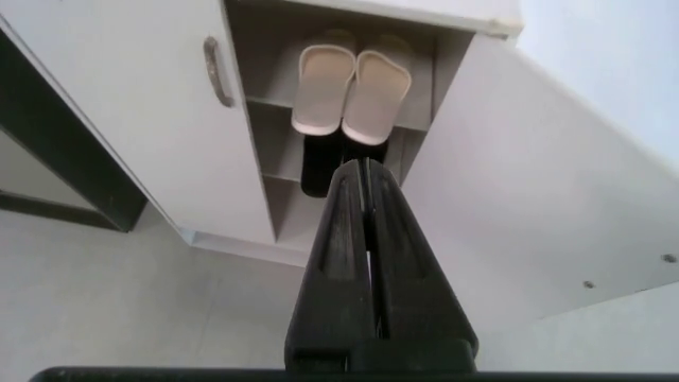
Q: How far does the surface at (494, 364) lie from the point of view of this shot?
A: roughly 84.6 cm
